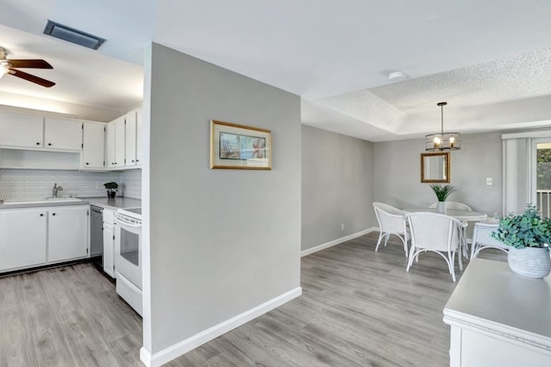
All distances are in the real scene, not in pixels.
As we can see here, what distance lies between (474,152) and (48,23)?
21.2 ft

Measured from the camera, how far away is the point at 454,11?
4.96 feet

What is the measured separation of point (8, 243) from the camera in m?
3.16

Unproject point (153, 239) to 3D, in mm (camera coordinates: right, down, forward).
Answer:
(-839, 382, 1760)

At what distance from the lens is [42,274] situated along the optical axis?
3298 millimetres

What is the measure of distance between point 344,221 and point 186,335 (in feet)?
13.6

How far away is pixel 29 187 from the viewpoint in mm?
3736

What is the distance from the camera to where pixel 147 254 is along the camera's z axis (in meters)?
1.76

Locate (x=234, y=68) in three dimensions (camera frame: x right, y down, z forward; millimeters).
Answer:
(-347, -978, 2200)

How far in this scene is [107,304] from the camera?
2574 millimetres

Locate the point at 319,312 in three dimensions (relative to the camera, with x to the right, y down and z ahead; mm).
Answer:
(427, 1256, 2605)

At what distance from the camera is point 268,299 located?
8.64 feet

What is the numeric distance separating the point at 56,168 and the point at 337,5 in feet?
14.7

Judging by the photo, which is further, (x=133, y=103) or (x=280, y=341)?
(x=133, y=103)

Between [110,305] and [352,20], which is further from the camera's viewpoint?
[110,305]

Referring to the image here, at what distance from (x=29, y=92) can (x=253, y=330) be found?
14.3 ft

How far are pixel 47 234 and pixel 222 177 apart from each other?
3015 mm

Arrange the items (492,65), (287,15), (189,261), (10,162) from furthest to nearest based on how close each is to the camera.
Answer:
(10,162) → (492,65) → (189,261) → (287,15)

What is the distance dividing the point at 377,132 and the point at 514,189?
251 cm

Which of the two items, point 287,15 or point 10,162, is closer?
point 287,15

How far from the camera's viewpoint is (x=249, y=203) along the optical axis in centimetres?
243

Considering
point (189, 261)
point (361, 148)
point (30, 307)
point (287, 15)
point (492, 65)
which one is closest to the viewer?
point (287, 15)

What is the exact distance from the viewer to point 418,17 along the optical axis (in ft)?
5.11
